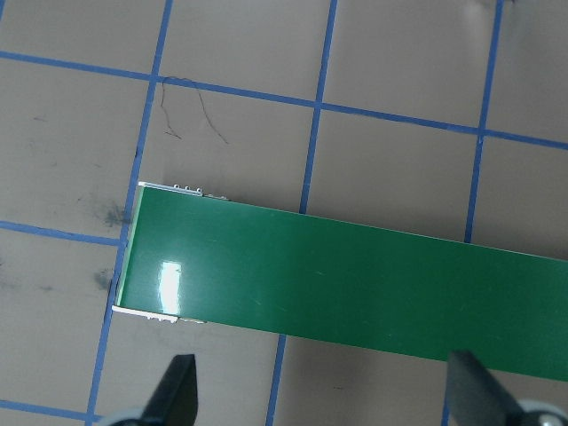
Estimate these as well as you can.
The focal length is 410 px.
Question: please estimate depth for the green belt at [337, 285]
(Unit: cm) Leave out the unit.
Answer: 50.8

Question: Calculate the distance from point [408, 219] to the green belt at [337, 285]. (Unit: cm) Leave out the unit.
Answer: 15.9

Question: In three-dimensional space, how far apart are point [548, 177] and point [440, 389]? (Unit: cm) Leave out the unit.
Answer: 34.3

Question: Tell me the distance from the camera to point [548, 177]. (Unit: cm) Leave out the unit.
Answer: 60.2

Question: Determine the distance from point [58, 113] to point [318, 30]. (Unit: cm) Leave out the unit.
Answer: 39.5

Question: Identify the one closer to the camera: point [503, 262] or point [427, 144].
Answer: point [503, 262]

